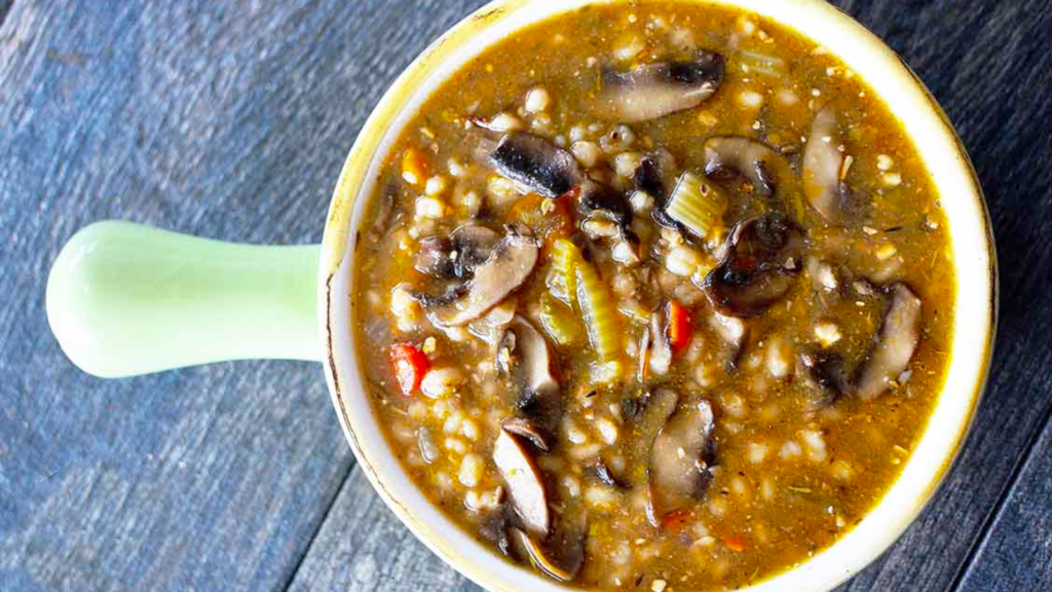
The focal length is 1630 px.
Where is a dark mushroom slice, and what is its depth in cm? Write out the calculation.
Location: (682, 459)
Edges: (659, 521), (702, 400)
Apparent span = sqrt((702 - 659)^2 + (521 - 400)^2) = 128 px
True span: about 2.6 cm
Depth = focal length * true span / apparent span = 1630 * 2.6 / 128 = 33.1 cm
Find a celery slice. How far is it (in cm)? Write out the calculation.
Location: (598, 312)
Edges: (583, 260), (612, 361)
Apparent span = sqrt((612 - 583)^2 + (361 - 260)^2) = 105 px
True span: about 2.1 cm
Depth = focal length * true span / apparent span = 1630 * 2.1 / 105 = 32.6 cm
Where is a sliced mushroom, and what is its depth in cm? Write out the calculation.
Location: (660, 87)
Edges: (599, 103), (723, 72)
Apparent span = sqrt((723 - 599)^2 + (103 - 72)^2) = 128 px
True span: about 2.6 cm
Depth = focal length * true span / apparent span = 1630 * 2.6 / 128 = 33.1 cm
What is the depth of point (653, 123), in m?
0.329
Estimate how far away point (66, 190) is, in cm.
40.4
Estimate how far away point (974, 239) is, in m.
0.323
